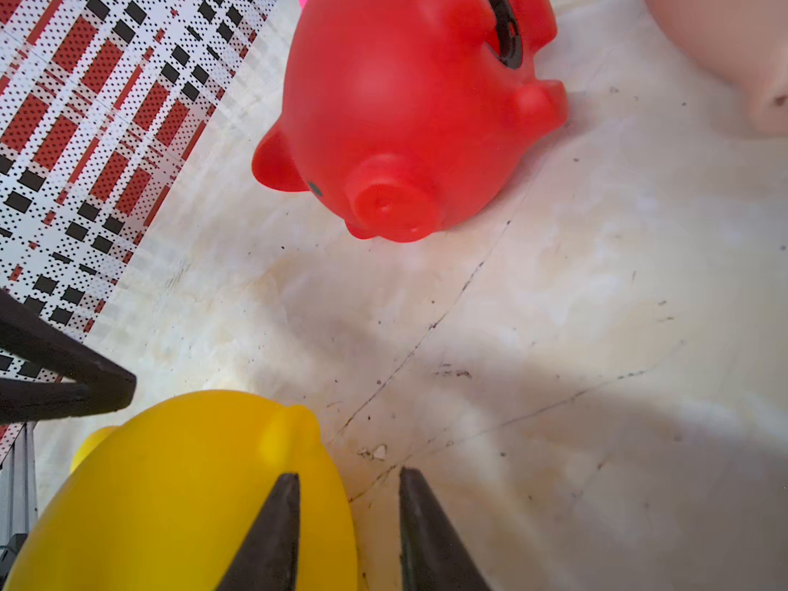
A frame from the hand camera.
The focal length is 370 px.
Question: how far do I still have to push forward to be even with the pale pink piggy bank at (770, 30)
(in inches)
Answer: 1.9

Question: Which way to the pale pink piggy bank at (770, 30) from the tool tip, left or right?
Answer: right

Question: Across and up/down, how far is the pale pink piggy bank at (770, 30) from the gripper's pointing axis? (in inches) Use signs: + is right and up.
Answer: (4.2, 4.0)

